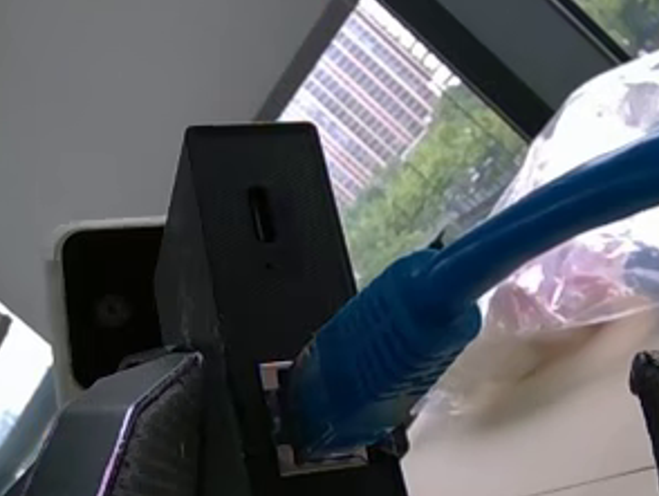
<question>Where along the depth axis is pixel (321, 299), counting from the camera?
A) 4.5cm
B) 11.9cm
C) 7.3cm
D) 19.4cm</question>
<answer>B</answer>
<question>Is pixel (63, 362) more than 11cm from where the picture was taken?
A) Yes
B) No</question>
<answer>A</answer>
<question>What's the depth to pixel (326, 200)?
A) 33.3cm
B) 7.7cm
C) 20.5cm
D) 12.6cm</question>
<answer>D</answer>
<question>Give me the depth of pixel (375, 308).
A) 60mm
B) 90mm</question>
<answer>B</answer>
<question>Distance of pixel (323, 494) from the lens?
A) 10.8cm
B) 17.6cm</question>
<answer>A</answer>
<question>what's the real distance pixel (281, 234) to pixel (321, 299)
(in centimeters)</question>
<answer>1.1cm</answer>
